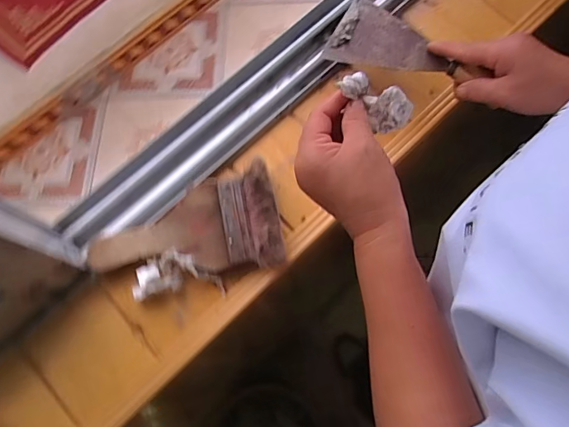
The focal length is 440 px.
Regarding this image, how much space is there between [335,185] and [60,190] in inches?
54.40

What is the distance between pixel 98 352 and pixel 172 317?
79mm

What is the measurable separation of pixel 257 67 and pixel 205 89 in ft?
3.711

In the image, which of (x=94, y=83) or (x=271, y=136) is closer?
(x=271, y=136)

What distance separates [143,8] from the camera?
147.6 centimetres

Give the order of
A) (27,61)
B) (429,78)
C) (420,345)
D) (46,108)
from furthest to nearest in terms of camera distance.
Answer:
(46,108)
(27,61)
(429,78)
(420,345)

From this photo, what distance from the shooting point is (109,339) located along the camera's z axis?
431 millimetres

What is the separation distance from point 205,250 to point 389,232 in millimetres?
195

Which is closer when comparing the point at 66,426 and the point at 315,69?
the point at 66,426

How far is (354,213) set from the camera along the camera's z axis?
0.325m

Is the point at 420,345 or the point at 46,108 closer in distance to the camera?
the point at 420,345

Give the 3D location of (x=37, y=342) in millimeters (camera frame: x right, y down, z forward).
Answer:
(-243, 127, 431)

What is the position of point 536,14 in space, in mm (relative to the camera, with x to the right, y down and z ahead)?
(306, -241, 528)

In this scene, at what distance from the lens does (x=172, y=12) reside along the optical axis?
157.0cm

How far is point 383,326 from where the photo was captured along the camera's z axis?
0.311 m

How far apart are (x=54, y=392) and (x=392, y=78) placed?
1.564 feet

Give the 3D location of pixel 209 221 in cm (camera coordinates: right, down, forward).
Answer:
(-7.5, 0.8, 44.2)

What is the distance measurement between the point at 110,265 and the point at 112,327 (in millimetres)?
62

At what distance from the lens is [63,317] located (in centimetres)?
43.7

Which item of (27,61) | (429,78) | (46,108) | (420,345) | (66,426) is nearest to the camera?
(420,345)

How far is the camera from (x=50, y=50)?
132.2 centimetres

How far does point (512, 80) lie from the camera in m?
0.392

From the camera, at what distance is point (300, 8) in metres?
1.626
